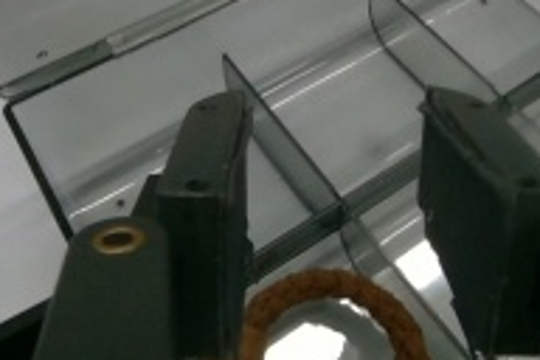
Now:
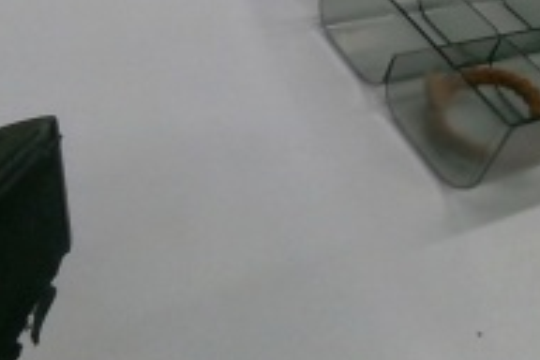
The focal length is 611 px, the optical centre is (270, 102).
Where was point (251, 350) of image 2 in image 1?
out of view
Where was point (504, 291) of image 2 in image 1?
out of view
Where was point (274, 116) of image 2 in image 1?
out of view
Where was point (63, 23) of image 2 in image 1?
out of view
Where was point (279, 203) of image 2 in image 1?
out of view
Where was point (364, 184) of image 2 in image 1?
out of view
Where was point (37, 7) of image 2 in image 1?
out of view
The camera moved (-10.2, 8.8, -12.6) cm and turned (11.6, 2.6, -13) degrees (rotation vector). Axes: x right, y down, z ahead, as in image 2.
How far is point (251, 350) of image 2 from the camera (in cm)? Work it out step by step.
Same point in image 1: out of view, so can't triangulate
Depth by eye ≈ 17.4 cm
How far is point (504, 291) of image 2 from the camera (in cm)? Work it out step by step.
Same point in image 1: out of view, so can't triangulate
Depth by eye ≈ 20.4 cm
